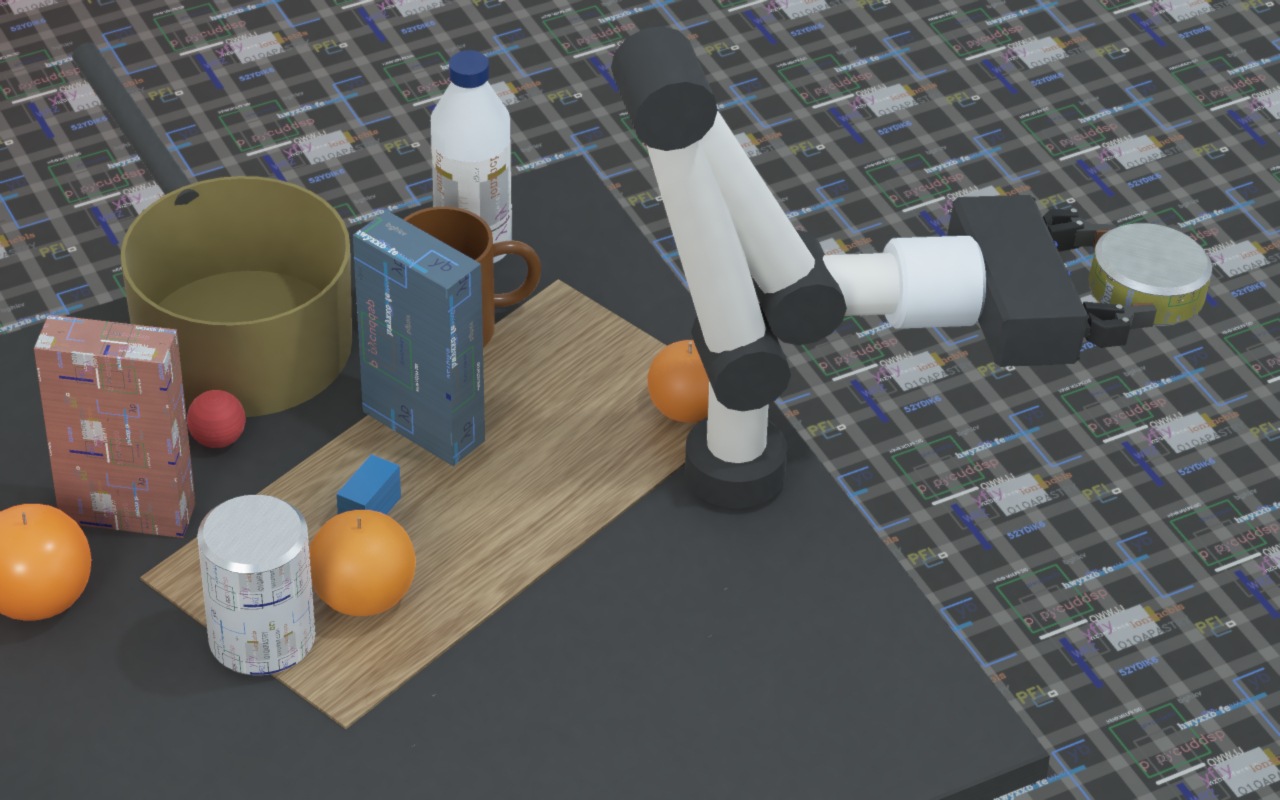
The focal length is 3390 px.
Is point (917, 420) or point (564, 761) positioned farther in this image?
point (917, 420)

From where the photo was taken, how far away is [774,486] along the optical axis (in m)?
2.461

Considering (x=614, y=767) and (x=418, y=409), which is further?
(x=418, y=409)

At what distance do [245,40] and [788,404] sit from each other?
0.946m

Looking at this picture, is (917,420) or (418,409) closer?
(418,409)

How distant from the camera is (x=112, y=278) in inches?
157.02

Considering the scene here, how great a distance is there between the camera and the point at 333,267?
259.5cm

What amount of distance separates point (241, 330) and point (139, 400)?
14.2 centimetres

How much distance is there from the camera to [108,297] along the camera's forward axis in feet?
13.005

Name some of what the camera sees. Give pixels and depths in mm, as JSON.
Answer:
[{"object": "ball", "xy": [216, 419], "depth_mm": 2476}, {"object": "bottle", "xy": [473, 146], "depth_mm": 2574}]

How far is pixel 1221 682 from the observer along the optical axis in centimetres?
354.9

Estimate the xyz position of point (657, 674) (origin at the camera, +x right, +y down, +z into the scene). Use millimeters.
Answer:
(12, 190, 2349)

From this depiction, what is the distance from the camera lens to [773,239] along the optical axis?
2.328 meters

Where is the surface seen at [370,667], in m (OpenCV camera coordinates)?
(-0.187, 0.185, 2.346)

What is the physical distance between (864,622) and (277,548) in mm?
421

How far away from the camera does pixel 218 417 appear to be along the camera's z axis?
2.476m

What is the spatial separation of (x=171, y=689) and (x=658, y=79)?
54.6 centimetres

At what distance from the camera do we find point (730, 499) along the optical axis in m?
2.453
